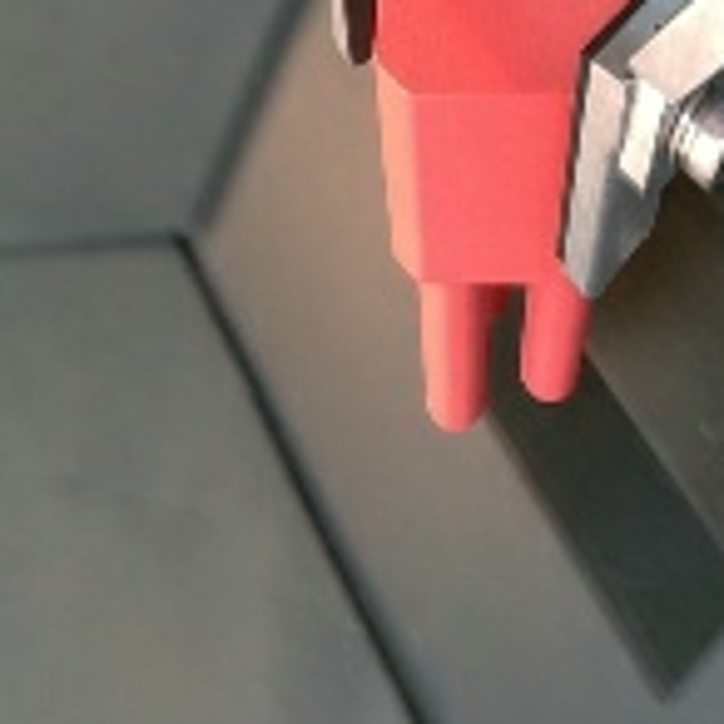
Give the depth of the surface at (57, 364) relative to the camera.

Approx. 42.7 centimetres.

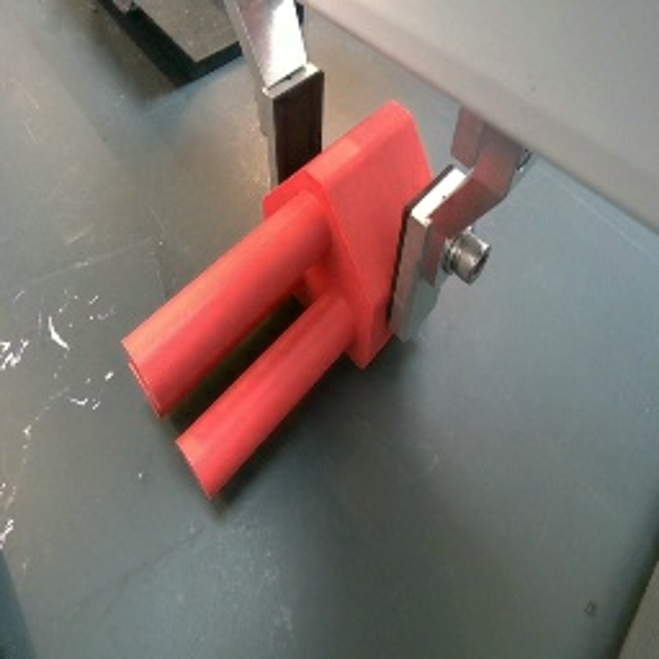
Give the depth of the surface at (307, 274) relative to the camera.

Approx. 14.1 centimetres.

